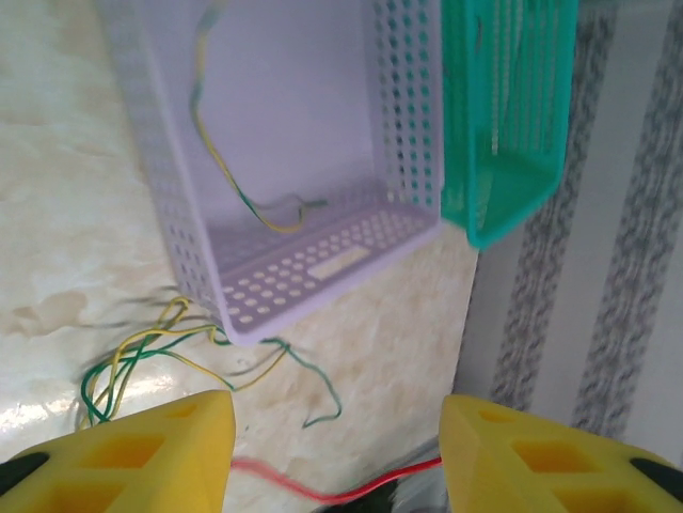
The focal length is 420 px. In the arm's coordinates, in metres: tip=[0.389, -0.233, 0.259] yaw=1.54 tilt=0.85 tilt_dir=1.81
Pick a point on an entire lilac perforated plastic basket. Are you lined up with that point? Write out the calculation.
Entire lilac perforated plastic basket: pixel (321, 104)
Where the gripper would land if lowered vertically: (44, 248)
Offset right in the picture ≈ 0.226 m
Offset up in the picture ≈ 0.099 m
Picture right, in the arm's axes = (cos(yaw), sin(yaw)) = (cos(1.54), sin(1.54)) = (0.031, 1.000)
Picture up, in the arm's axes = (-sin(yaw), cos(yaw)) = (-1.000, 0.031)
Move = offset right × picture right + offset up × picture up = 0.226 × (0.031, 1.000) + 0.099 × (-1.000, 0.031) = (-0.092, 0.229) m
Goal = tip + move = (0.389, -0.233) + (-0.092, 0.229) = (0.297, -0.004) m
Distance to move = √((-0.092)² + 0.229²) = 0.247 m
Lined up (within 0.02 m)? 0.247 ≥ 0.02, so no
